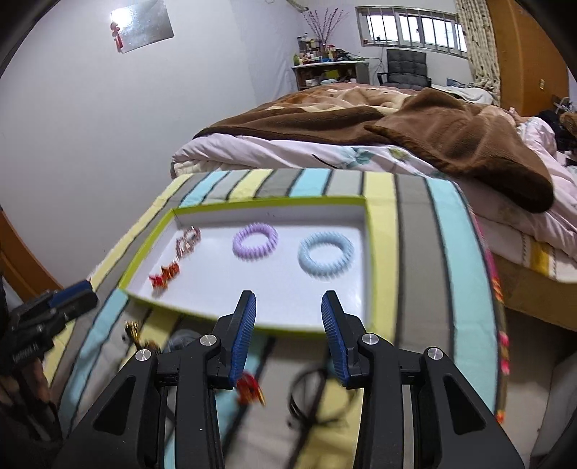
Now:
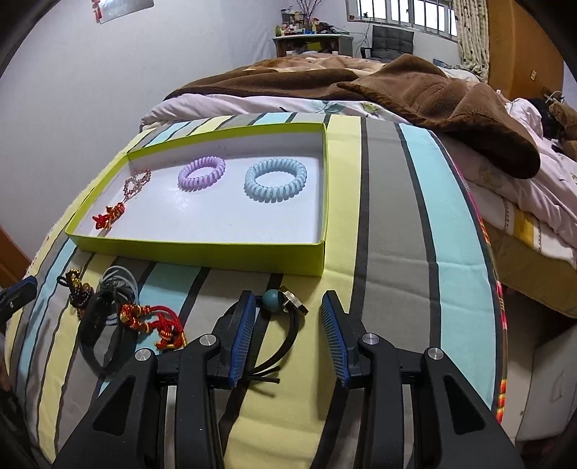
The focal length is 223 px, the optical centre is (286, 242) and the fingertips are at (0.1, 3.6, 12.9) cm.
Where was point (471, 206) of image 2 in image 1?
[488, 269]
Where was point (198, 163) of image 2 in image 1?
[250, 230]
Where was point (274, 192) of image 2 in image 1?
[327, 269]
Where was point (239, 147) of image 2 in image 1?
[287, 216]
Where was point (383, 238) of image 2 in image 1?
[416, 309]
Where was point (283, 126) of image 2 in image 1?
[328, 199]
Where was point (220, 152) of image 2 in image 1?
[269, 219]
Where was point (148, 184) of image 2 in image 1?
[199, 245]
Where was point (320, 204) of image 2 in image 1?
[365, 279]
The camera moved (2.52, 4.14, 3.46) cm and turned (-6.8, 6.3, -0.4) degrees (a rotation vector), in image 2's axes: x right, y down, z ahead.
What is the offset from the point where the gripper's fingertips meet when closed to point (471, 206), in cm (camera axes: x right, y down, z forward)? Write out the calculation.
In image 1: (488, 269)
Lens distortion: too large to triangulate
Depth by eye ≈ 14.4 cm
Right of the camera ≈ 16.3 cm
Down from the camera ≈ -3.2 cm
From the fingertips = (right, down, depth) − fingertips = (16.3, -3.2, 14.4) − (0.1, 3.6, 12.9) = (16.2, -6.8, 1.5) cm
Between the fingers? no
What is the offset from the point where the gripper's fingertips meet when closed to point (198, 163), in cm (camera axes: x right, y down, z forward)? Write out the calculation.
In image 1: (250, 230)
Lens distortion: too large to triangulate
Depth by eye ≈ 22.5 cm
Right of the camera ≈ -9.9 cm
Down from the camera ≈ -8.8 cm
From the fingertips = (right, down, depth) − fingertips = (-9.9, -8.8, 22.5) − (0.1, 3.6, 12.9) = (-10.0, -12.4, 9.6) cm
Between the fingers? no
